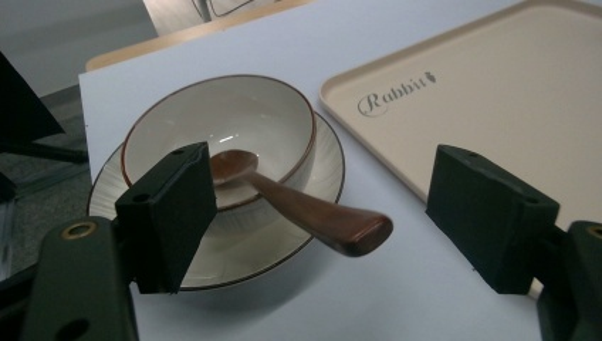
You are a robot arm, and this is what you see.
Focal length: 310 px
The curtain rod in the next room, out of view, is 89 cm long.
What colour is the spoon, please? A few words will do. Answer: Reddish brown
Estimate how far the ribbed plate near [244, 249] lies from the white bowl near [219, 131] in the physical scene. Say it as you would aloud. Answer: nine centimetres
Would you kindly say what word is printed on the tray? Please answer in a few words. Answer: The word "Rabbit"
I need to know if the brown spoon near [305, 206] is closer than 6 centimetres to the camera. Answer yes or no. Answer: no
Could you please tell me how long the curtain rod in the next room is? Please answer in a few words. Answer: 89 cm
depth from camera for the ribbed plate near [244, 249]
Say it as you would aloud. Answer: twenty centimetres
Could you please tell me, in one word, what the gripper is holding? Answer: Nothing
